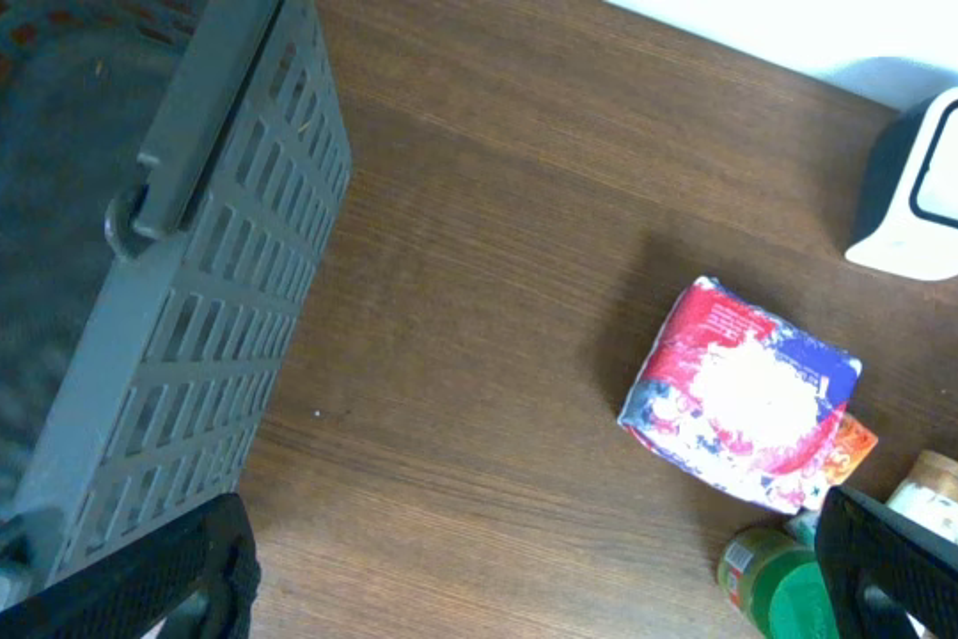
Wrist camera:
[request] Which way, and how far, should the hand shift sideways to be centered on the grey basket at column 137, row 329?
[reply] left: 13.2 cm
[request] What is the remaining forward travel for the fingers to reach the grey basket at column 137, row 329?
[reply] about 9.7 cm
